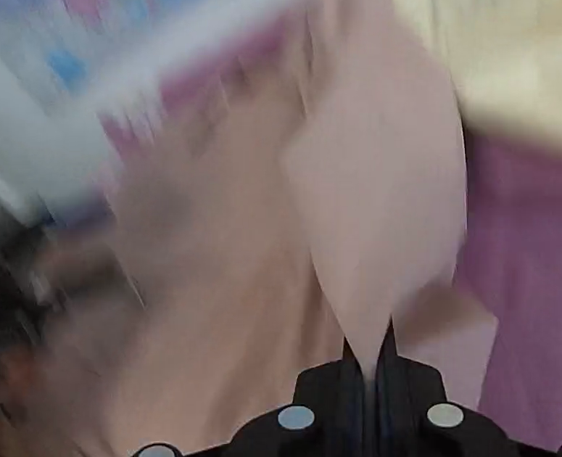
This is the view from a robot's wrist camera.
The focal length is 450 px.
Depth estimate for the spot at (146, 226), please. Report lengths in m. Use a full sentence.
Measured from the camera, the spot at (146, 226) is 0.457 m away.
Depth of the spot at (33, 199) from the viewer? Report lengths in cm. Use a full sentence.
The spot at (33, 199) appears at a camera distance of 137.7 cm.
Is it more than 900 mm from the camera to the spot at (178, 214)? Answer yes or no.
No
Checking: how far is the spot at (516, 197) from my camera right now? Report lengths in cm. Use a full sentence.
The spot at (516, 197) lies at roughly 22.8 cm from the camera.
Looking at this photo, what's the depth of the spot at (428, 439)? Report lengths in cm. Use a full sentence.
The camera sees the spot at (428, 439) at a depth of 7.1 cm.
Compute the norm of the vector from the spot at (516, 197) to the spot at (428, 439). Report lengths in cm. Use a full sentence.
The Euclidean distance from the spot at (516, 197) to the spot at (428, 439) measures 19.9 cm.
